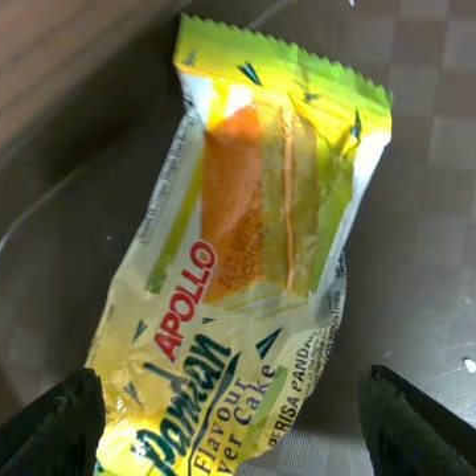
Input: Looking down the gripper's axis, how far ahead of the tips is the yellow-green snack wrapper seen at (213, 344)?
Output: 18 millimeters.
